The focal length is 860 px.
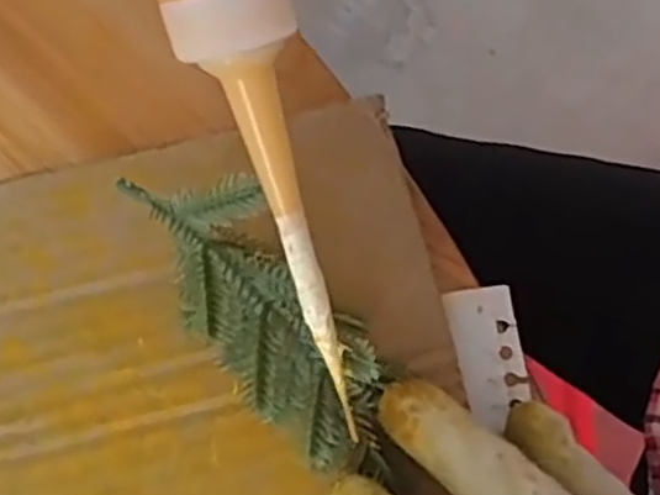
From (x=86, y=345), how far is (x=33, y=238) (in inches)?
1.57

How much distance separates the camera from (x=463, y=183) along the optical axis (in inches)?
23.25

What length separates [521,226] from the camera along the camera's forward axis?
0.581 m

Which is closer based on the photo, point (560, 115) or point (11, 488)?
point (11, 488)

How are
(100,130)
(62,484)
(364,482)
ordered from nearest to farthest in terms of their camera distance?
(364,482)
(62,484)
(100,130)

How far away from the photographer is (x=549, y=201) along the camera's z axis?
0.573 meters

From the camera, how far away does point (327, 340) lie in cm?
23.1

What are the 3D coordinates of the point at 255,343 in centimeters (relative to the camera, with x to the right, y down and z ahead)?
(-2.1, 2.8, 24.9)

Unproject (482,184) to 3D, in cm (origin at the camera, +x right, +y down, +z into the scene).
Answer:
(10.5, -4.3, 58.7)

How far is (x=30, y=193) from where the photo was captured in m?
0.287

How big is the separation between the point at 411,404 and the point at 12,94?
0.176 m

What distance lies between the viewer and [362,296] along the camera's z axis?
0.268 metres

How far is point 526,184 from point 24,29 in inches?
14.26

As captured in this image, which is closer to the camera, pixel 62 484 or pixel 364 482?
pixel 364 482

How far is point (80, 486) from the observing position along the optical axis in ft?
0.856

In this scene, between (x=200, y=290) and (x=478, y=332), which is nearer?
(x=200, y=290)

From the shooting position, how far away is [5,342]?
0.898 ft

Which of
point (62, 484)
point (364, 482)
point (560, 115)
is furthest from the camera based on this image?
point (560, 115)

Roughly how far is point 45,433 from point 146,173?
8.8cm

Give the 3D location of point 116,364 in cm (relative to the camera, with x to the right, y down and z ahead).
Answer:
(-6.6, 3.6, 27.0)

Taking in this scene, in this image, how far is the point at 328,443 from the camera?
0.810 feet

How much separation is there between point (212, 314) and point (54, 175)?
8.5cm

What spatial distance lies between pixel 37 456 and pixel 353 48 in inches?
37.31
